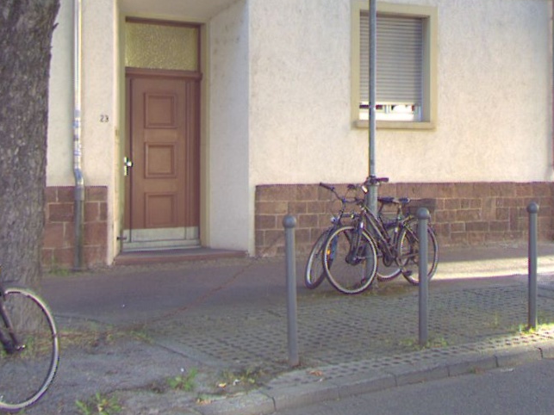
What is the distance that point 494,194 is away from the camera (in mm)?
13288

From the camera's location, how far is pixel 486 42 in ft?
43.1

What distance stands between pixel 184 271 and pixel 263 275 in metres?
0.97

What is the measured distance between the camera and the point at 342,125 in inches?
477

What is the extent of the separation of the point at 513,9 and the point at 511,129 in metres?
1.79

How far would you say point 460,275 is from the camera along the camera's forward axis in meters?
10.1

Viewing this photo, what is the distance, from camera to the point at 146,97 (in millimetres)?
11390

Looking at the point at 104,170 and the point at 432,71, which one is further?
the point at 432,71

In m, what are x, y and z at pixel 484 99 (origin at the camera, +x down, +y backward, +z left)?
(-1.61, -13.21, -3.18)

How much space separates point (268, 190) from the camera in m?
11.5

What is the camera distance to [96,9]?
1017cm

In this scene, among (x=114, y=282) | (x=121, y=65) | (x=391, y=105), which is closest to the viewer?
(x=114, y=282)

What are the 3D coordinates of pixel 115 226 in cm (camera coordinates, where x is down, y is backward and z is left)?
(22, -1042, 199)

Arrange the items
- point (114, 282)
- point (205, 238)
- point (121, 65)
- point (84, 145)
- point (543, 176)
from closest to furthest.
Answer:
point (114, 282)
point (84, 145)
point (121, 65)
point (205, 238)
point (543, 176)

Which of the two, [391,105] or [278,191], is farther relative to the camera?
[391,105]

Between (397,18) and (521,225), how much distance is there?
3646 millimetres

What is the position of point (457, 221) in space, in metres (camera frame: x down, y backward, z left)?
(0.20, -13.01, -2.70)

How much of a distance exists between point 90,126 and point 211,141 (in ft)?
6.72

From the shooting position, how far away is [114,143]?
1043 cm

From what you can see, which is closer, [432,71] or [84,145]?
[84,145]

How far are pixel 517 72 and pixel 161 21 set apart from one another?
222 inches

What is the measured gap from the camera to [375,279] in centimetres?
898

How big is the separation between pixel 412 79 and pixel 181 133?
11.9 ft
